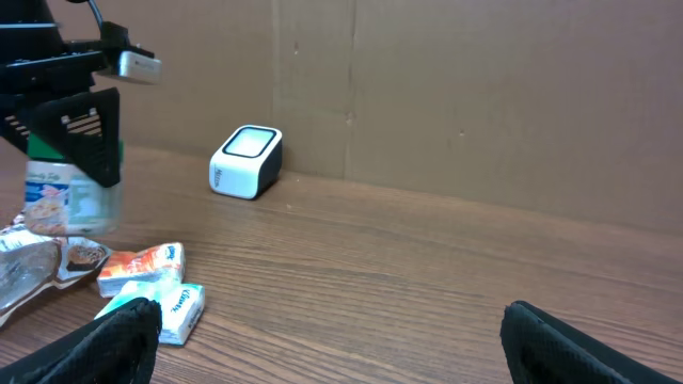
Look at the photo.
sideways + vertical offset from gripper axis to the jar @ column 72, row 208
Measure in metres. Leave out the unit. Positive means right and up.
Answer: -0.220, -0.059
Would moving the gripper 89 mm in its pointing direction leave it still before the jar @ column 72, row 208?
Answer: Yes.
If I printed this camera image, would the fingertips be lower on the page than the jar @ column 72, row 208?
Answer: Yes.
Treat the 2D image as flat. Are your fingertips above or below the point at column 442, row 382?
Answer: Above.
